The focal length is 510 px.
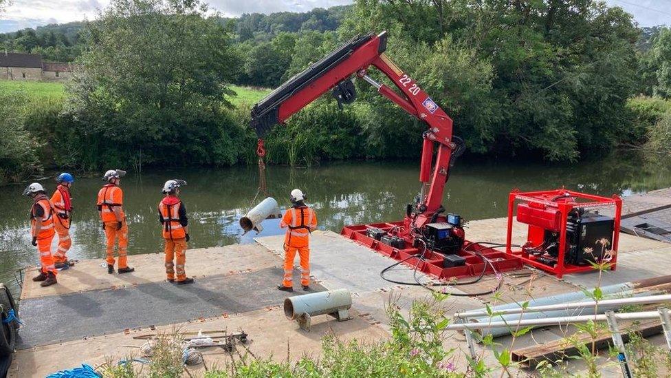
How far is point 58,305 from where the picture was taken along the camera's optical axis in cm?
730

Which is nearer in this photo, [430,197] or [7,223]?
[430,197]

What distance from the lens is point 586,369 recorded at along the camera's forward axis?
5652 mm

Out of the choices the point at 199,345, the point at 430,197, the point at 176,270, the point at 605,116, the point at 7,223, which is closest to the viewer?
the point at 199,345

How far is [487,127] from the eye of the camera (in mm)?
26891

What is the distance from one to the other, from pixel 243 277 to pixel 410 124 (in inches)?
792

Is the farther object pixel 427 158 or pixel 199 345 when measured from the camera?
pixel 427 158

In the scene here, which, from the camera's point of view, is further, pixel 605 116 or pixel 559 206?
pixel 605 116

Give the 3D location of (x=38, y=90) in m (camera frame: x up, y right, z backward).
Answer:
(6.60, -19.96, -34.09)

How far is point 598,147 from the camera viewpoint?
34.1m

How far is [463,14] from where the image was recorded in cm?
2736

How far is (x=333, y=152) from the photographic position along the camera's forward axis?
29.1 m

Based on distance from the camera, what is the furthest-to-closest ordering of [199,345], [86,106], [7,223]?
[86,106] > [7,223] > [199,345]

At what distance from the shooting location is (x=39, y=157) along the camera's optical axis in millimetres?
23234

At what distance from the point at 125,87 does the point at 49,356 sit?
19.4 metres

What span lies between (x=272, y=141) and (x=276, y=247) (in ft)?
56.9

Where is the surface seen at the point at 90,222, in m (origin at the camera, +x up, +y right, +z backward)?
(-0.98, -7.29, -15.10)

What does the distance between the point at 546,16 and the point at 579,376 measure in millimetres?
30432

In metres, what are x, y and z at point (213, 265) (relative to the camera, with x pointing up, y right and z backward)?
(-1.39, -2.23, -9.27)

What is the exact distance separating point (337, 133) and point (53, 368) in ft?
79.2

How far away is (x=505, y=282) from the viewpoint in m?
8.48

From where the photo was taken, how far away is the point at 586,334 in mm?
6125

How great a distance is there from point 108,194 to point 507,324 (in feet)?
23.3
